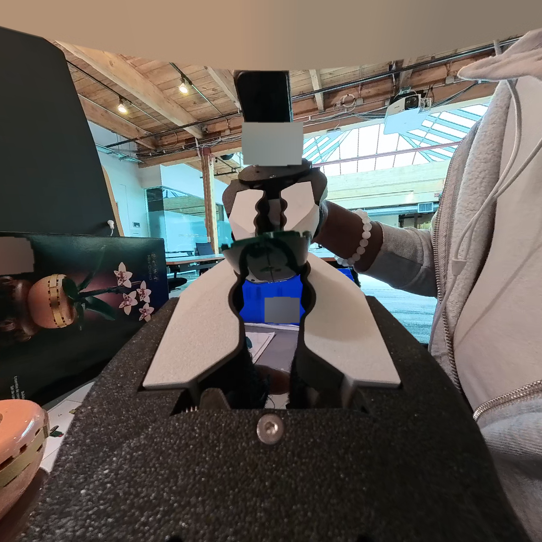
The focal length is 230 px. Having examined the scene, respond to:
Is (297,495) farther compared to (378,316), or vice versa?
(378,316)

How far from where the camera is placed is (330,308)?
0.284ft

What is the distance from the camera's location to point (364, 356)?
0.226ft

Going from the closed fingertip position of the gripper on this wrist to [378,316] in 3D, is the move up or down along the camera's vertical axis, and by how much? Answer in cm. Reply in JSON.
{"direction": "down", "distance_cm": 2.5}

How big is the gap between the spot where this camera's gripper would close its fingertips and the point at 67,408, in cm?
28.0

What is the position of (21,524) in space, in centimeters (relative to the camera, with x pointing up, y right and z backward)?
(-13.2, -13.0, -11.8)

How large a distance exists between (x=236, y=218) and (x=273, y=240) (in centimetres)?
9.7

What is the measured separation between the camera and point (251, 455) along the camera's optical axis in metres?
0.05

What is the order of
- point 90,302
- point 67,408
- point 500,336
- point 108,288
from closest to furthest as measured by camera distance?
1. point 500,336
2. point 67,408
3. point 90,302
4. point 108,288

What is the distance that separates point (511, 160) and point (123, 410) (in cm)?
26.0

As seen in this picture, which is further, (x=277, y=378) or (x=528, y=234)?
(x=277, y=378)

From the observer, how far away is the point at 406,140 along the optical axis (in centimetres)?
480.6

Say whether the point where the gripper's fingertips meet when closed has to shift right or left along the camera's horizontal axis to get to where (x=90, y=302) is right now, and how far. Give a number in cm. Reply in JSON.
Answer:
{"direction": "left", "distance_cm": 23.7}

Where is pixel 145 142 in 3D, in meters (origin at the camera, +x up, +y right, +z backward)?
(2.683, -2.636, -4.766)

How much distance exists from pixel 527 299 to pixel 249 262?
0.16 meters

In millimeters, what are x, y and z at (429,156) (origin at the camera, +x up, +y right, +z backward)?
(2490, 3462, -4958)

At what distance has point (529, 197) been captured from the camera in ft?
0.48

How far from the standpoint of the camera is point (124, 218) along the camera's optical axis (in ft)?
15.92

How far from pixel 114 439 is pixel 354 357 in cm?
6.4

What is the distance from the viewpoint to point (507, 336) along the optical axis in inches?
5.25

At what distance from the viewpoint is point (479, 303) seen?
166mm

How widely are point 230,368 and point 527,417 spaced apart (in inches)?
5.09

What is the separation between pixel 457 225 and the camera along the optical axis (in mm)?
201

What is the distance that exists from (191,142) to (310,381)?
562.4 cm

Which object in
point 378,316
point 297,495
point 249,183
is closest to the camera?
point 297,495

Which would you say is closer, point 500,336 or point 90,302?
point 500,336

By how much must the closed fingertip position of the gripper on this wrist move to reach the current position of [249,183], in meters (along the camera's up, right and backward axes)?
(0.073, -0.020, -0.069)
